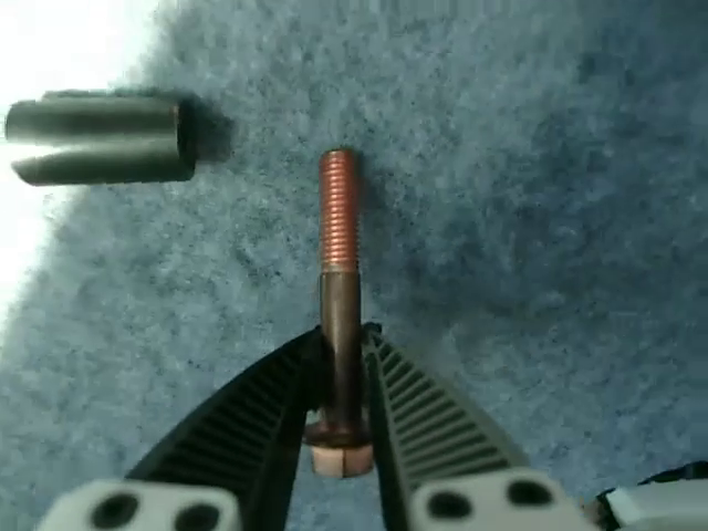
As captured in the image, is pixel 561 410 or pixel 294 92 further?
pixel 561 410

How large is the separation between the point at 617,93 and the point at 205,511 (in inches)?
4.95

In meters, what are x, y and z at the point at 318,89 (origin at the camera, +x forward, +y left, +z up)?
(0.117, 0.008, 0.041)

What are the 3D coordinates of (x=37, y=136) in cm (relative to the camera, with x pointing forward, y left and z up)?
(10.4, 6.6, 2.7)

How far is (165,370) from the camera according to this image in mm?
165

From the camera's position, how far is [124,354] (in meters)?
0.160

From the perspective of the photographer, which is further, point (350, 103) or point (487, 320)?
point (487, 320)

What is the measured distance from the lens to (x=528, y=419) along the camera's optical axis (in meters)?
0.194

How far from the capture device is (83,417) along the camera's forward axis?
175 mm

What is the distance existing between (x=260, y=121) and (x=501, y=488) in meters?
0.093

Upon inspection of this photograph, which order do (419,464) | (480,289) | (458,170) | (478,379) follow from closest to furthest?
(419,464), (458,170), (480,289), (478,379)

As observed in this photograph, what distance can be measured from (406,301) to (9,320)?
11.9 cm

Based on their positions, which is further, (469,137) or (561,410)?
(561,410)

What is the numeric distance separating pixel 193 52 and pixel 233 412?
0.254 ft

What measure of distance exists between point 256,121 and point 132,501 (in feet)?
0.275

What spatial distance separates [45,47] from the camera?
0.108 metres

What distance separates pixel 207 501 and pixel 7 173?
3.94 inches

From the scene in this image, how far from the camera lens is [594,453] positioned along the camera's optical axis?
212 millimetres

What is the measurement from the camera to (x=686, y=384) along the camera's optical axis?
19.0 cm

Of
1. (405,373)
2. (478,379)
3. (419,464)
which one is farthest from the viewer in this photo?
(478,379)

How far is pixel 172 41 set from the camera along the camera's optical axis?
0.109 metres

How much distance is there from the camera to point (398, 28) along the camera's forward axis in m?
0.110

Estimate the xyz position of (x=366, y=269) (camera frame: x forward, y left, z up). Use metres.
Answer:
(0.148, -0.004, -0.002)
